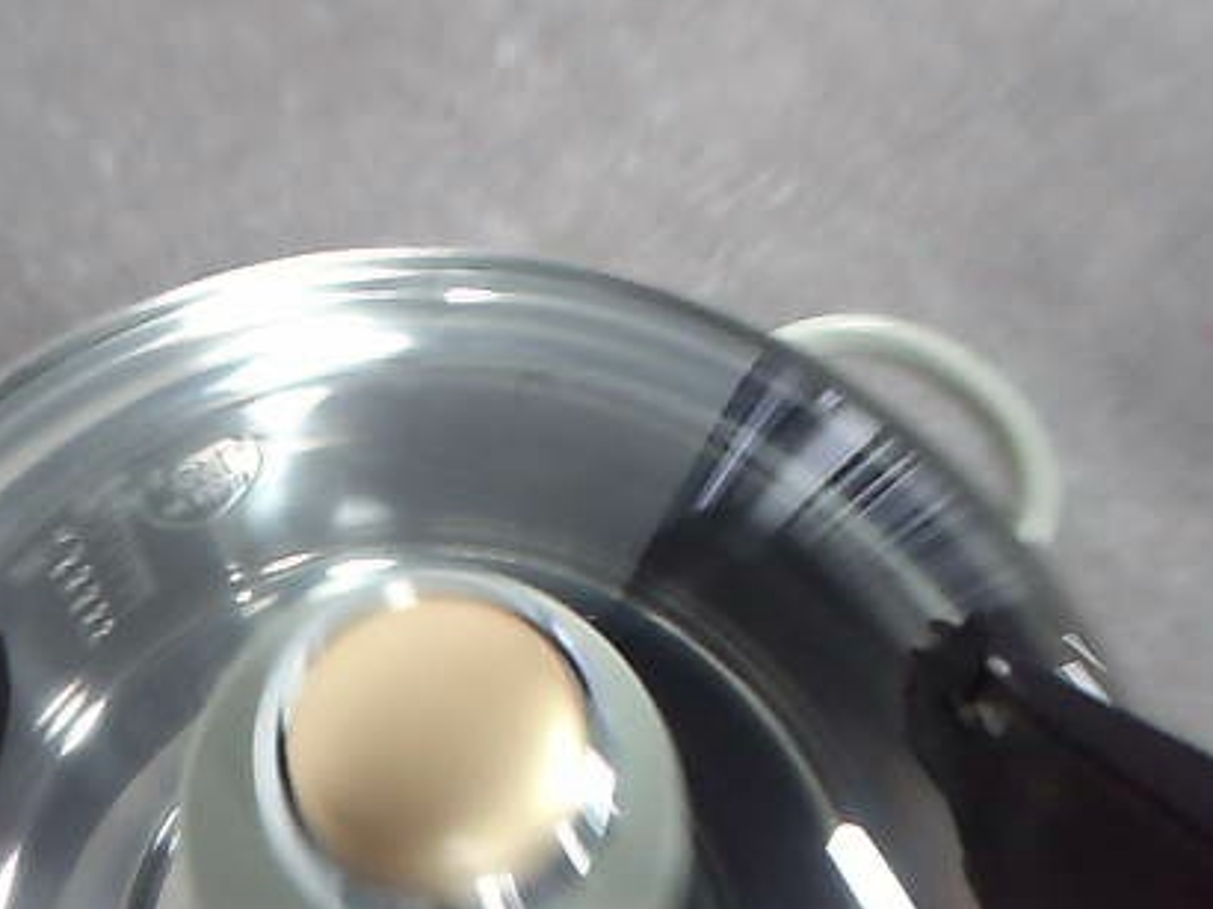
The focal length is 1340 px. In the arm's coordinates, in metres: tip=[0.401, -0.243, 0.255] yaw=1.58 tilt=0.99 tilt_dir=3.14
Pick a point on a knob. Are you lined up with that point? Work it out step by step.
Knob: at (445, 827)
Where the gripper would land, going straight down: (462, 823)
Error right in the picture ≈ -0.002 m
Error up in the picture ≈ 0.000 m
Picture right, in the arm's axes = (cos(yaw), sin(yaw)) = (cos(1.58), sin(1.58)) = (-0.009, 1.000)
Picture up, in the arm's axes = (-sin(yaw), cos(yaw)) = (-1.000, -0.009)
Move = error right · picture right + error up · picture up = -0.002 · (-0.009, 1.000) + 0.000 · (-1.000, -0.009) = (0.000, -0.002) m
Target = tip + move = (0.401, -0.243) + (0.000, -0.002) = (0.401, -0.245) m
Length of the move = √(0.000² + (-0.002)²) = 0.002 m
Lined up (within 0.02 m)? 0.002 < 0.02, so yes
